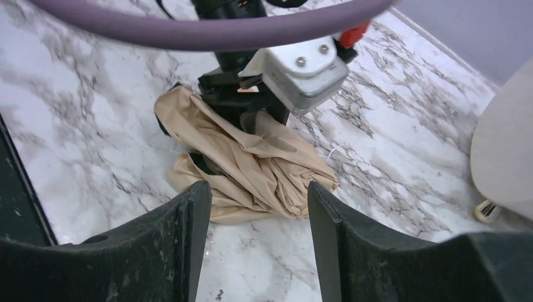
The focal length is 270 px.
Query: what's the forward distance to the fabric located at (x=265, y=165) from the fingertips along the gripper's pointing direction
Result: 8.7 centimeters or so.
